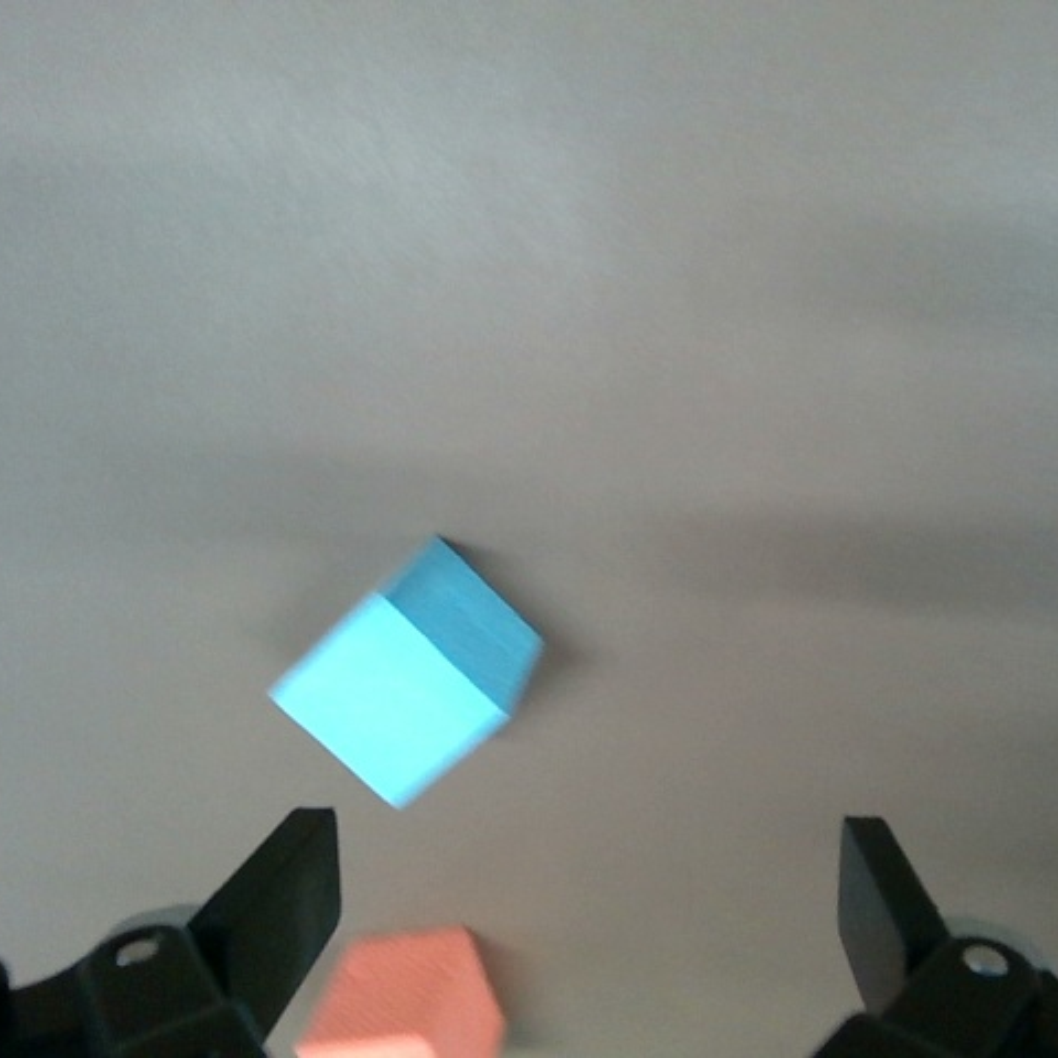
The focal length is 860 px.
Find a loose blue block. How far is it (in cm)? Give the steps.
Location: (404, 686)
Edges: (336, 757), (500, 594)
Apparent size = sqrt((500 - 336)^2 + (757 - 594)^2) = 231 px
Real size ≈ 8.3 cm
Distance from the camera = focal length * real size / apparent size = 860 * 8.3 / 231 = 30.9 cm
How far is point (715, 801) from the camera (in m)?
0.36
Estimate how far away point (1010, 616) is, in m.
0.32
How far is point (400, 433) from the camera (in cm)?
31.9
